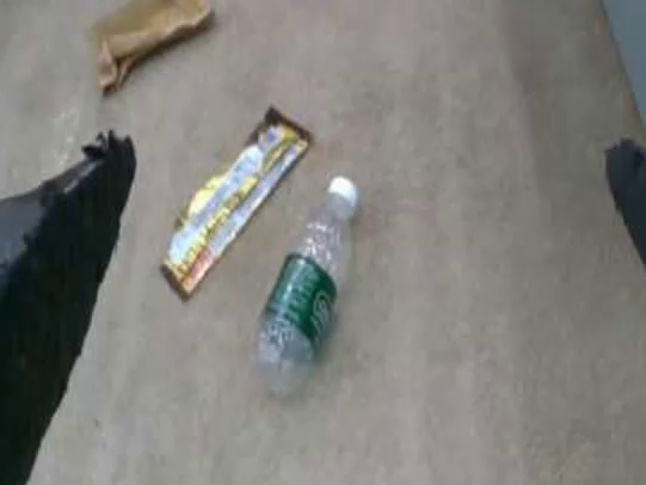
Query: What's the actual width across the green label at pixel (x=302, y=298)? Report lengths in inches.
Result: About 2.4 in across.
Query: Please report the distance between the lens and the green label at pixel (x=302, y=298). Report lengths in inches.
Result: I'd estimate 21.2 in.
